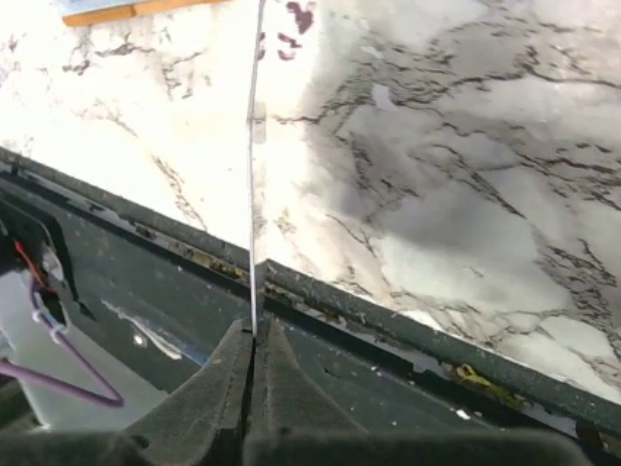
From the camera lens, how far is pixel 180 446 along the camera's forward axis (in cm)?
6.9

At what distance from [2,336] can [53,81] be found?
0.584 meters

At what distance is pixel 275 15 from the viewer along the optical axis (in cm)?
17.1

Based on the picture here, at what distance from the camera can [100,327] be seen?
0.425 meters

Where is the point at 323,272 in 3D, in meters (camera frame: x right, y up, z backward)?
(0.005, -0.015, -0.210)

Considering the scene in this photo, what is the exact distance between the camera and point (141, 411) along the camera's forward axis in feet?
1.478

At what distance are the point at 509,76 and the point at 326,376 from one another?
152 millimetres

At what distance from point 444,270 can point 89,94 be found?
19.7cm

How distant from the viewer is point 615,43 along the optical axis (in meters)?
0.115

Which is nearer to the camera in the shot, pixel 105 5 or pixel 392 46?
pixel 392 46

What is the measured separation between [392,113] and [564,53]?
48 mm

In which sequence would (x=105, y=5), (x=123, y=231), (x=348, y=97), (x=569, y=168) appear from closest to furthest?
1. (x=569, y=168)
2. (x=348, y=97)
3. (x=105, y=5)
4. (x=123, y=231)

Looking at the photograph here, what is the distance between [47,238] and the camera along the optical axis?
15.75 inches

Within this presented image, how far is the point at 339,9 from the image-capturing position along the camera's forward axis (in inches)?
6.11

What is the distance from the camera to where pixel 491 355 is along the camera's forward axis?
0.597 feet

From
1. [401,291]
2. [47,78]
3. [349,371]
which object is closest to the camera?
[401,291]

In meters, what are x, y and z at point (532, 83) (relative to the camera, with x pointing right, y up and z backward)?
(0.049, 0.033, -0.129)

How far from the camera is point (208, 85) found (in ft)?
0.684

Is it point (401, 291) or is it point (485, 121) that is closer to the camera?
point (485, 121)

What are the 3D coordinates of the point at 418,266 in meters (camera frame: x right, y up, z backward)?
(0.033, -0.010, -0.177)

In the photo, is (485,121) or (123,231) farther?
(123,231)

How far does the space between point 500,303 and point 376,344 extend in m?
0.070
